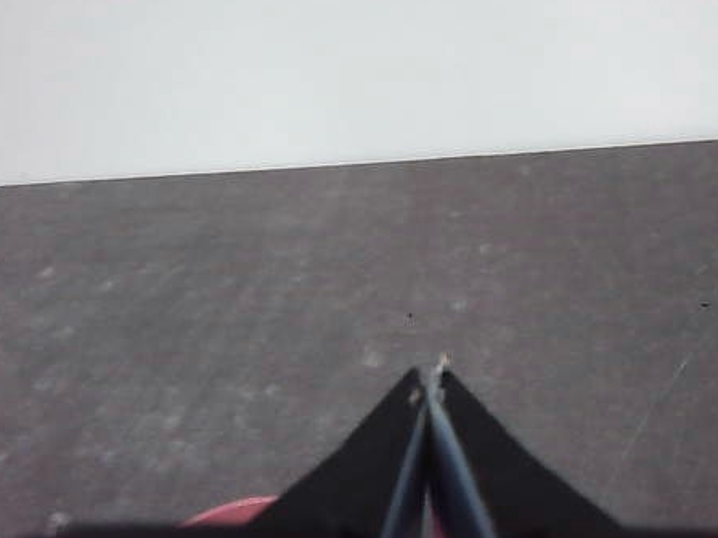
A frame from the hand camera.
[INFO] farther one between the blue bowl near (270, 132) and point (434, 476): not found
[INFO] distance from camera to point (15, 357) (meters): 0.625
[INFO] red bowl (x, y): (232, 511)
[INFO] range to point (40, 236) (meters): 0.802
